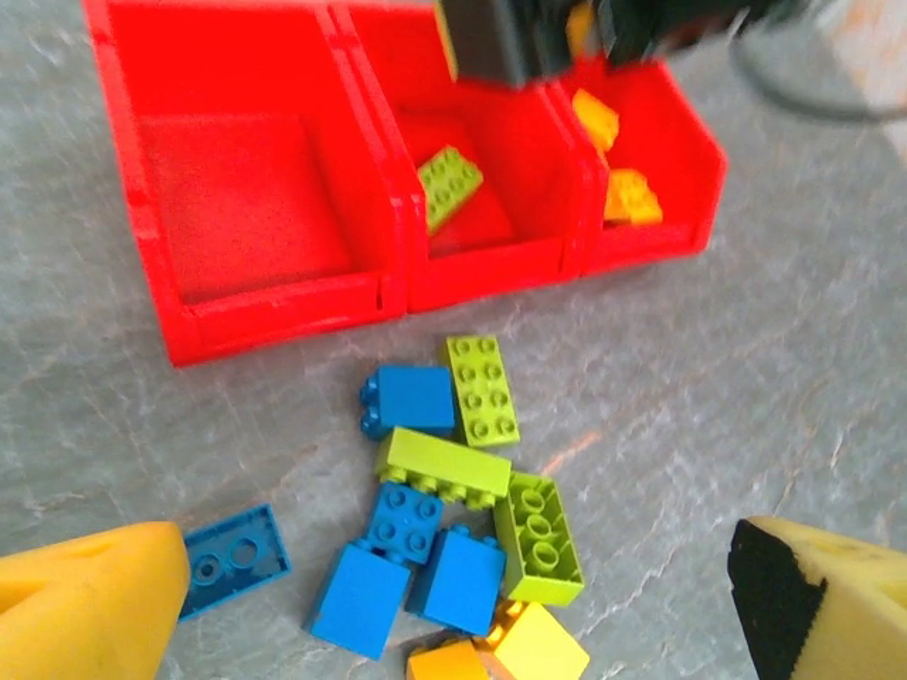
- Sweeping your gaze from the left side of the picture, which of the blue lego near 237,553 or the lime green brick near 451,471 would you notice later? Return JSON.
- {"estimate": "the lime green brick"}
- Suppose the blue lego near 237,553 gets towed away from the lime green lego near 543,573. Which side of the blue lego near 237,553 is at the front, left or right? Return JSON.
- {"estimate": "left"}
